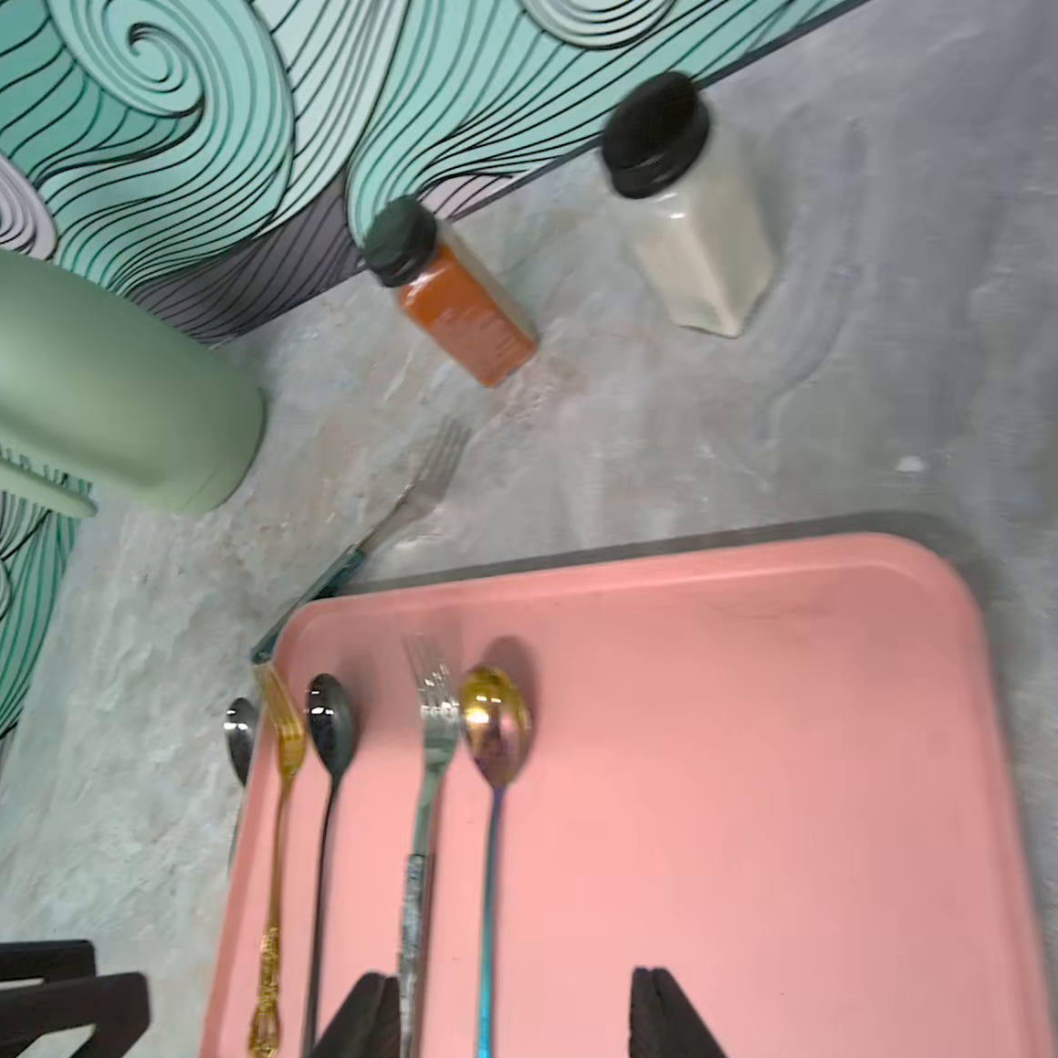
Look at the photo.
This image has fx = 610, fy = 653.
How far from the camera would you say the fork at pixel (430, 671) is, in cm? 32.9cm.
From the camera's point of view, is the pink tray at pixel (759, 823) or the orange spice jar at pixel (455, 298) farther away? The orange spice jar.
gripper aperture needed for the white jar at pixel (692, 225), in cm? 5.8cm.
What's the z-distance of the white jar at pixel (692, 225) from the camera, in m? 0.252m.
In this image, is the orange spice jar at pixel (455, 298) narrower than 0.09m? Yep.
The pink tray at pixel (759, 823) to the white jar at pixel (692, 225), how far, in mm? 222mm.
